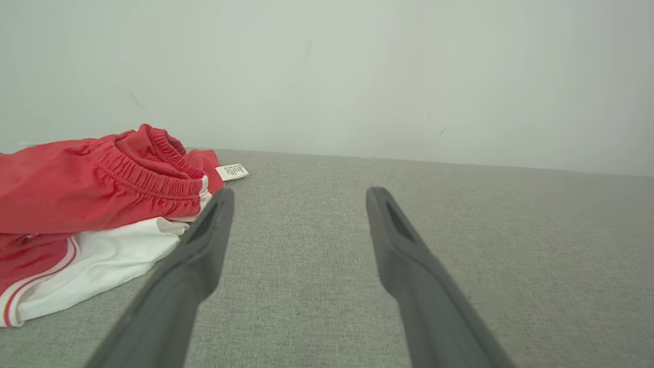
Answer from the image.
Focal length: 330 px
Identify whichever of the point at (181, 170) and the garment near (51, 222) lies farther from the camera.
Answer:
the point at (181, 170)
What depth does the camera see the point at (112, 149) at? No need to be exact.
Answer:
~9 inches
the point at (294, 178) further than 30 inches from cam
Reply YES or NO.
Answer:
NO
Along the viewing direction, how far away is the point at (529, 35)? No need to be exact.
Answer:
~23 inches
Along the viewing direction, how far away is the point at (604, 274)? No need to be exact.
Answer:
~12 inches
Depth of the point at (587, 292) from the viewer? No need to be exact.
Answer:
~11 inches
